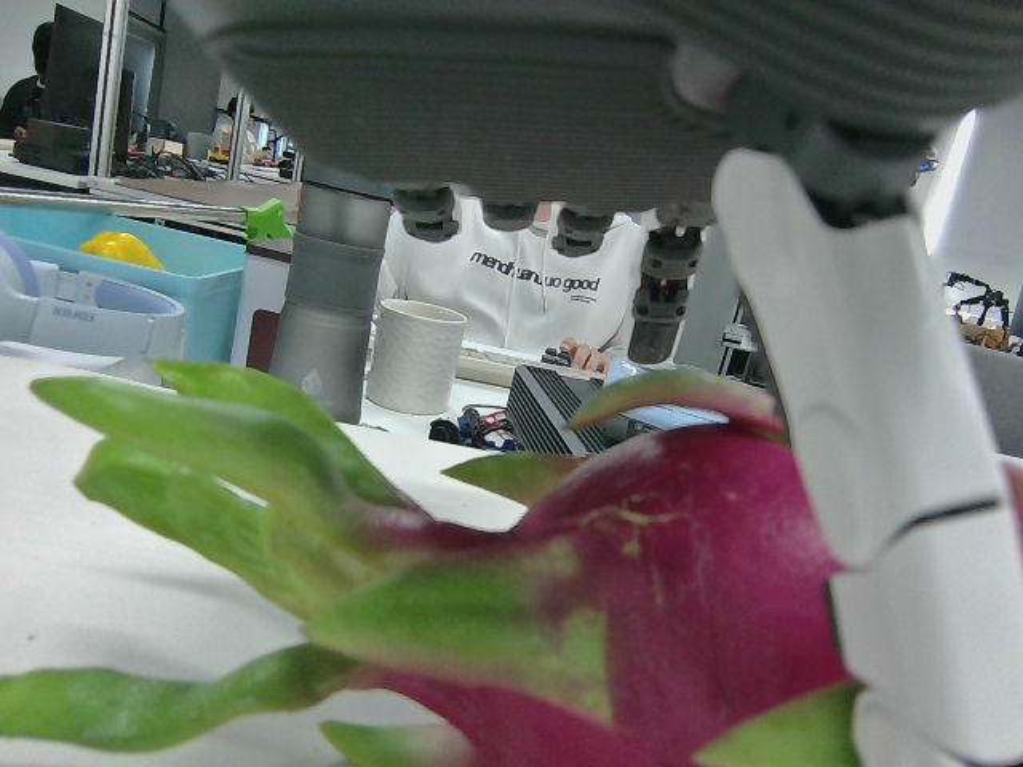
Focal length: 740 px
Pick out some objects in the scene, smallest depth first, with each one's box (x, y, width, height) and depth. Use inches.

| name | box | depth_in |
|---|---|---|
| white headset | [0, 232, 185, 126] | 16.0 |
| blue plastic bin | [0, 206, 245, 155] | 24.5 |
| yellow object | [78, 232, 87, 38] | 26.3 |
| white textured mug | [366, 299, 101, 115] | 26.7 |
| white keyboard | [457, 345, 147, 43] | 33.9 |

